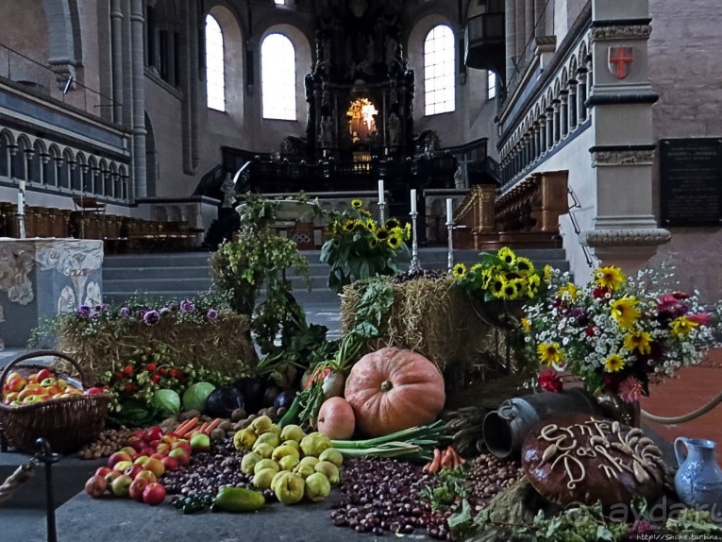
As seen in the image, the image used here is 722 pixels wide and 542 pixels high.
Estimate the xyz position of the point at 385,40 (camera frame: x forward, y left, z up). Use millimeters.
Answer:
(28838, -1027, 9667)

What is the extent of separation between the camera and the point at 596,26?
25.0 ft

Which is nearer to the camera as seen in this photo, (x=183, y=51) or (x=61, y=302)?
(x=61, y=302)

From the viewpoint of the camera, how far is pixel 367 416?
3.62 meters

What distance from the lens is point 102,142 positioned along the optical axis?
17.8m

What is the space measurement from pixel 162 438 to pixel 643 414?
2341 mm

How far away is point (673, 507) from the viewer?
7.98 feet

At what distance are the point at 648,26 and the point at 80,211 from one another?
37.6 ft

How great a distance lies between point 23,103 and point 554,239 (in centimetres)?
1091

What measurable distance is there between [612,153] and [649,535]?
20.0 feet

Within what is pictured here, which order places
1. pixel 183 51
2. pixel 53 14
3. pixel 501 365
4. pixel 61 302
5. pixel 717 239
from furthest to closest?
1. pixel 183 51
2. pixel 53 14
3. pixel 717 239
4. pixel 61 302
5. pixel 501 365

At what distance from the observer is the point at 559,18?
429 inches

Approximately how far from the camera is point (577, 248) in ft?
28.3

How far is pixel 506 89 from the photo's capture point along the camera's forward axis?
1892cm

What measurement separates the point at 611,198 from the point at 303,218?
13.9 feet

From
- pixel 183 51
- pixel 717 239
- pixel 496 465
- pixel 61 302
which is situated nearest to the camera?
pixel 496 465

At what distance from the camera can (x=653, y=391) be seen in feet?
16.2

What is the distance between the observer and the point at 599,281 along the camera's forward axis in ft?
9.59

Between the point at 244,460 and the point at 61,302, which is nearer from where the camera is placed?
the point at 244,460

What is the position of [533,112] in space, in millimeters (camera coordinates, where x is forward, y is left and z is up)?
(12597, -3155, 2888)

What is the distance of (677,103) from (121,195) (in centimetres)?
1471

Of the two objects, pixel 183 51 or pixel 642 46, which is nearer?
pixel 642 46

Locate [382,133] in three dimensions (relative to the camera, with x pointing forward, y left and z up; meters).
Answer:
(28.29, -0.89, 5.64)
